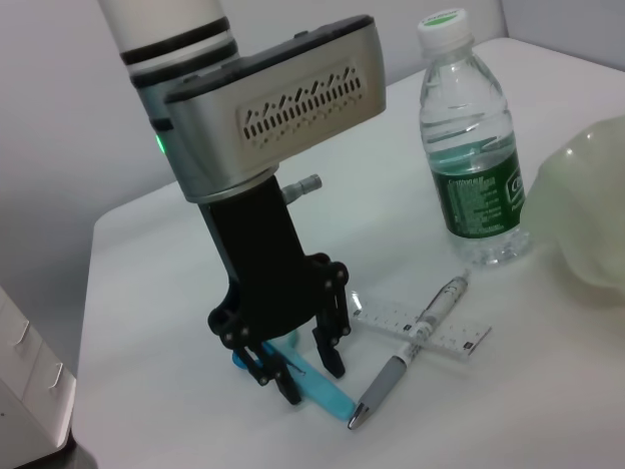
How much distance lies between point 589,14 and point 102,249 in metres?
0.590

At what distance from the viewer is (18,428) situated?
1284 millimetres

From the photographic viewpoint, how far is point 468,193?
41.1 cm

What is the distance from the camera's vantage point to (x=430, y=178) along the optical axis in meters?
0.583

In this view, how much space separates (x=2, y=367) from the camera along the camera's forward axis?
1243 mm

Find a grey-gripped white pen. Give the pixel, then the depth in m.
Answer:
(407, 353), 0.390 m

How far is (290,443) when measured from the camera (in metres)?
0.374

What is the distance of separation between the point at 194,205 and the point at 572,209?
1.423ft

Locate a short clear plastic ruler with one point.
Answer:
(421, 326)

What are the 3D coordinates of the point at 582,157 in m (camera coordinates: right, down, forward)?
(0.193, -0.055, 0.437)

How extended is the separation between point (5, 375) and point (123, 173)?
2.224 ft

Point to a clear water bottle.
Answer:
[472,165]

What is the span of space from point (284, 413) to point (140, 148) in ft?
1.680

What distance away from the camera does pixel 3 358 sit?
1.259 m

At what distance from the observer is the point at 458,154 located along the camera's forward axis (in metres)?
0.402

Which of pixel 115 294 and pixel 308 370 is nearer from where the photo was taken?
pixel 308 370

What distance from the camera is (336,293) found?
1.188ft

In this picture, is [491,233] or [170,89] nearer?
[170,89]

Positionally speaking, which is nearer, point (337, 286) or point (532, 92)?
point (337, 286)

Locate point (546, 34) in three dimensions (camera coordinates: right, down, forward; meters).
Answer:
(0.281, -0.240, 0.734)
